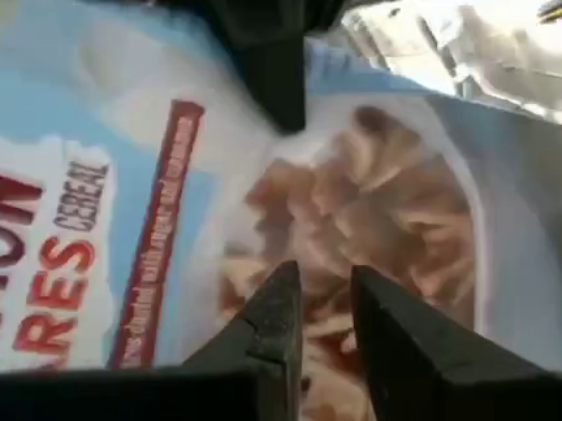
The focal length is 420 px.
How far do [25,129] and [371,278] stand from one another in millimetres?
101

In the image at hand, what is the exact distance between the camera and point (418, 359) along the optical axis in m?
0.068

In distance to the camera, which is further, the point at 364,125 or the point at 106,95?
the point at 364,125

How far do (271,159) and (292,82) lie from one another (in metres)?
0.027

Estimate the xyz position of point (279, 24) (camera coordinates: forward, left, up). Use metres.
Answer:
(0.140, 0.001, 0.061)

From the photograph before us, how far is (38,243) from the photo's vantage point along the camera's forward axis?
0.378ft

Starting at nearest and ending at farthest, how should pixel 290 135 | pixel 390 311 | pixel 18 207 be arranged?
1. pixel 390 311
2. pixel 18 207
3. pixel 290 135

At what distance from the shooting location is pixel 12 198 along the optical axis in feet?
0.375

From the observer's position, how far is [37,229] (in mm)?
116

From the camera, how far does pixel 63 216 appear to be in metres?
0.118

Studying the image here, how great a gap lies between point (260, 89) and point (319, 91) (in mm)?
23

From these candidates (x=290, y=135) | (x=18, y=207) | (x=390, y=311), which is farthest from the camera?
(x=290, y=135)

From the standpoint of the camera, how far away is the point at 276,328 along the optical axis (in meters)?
0.069

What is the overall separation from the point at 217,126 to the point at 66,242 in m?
0.057

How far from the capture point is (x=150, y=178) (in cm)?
12.7

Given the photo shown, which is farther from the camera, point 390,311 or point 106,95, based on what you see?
point 106,95

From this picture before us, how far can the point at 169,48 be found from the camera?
0.135 m

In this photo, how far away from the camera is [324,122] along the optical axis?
6.00 inches

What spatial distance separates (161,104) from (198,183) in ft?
0.088

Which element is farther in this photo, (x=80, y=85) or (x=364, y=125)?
(x=364, y=125)

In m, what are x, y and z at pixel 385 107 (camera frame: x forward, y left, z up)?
(0.158, -0.039, 0.039)

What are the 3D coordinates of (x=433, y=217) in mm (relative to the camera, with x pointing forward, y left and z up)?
(156, -57, -3)
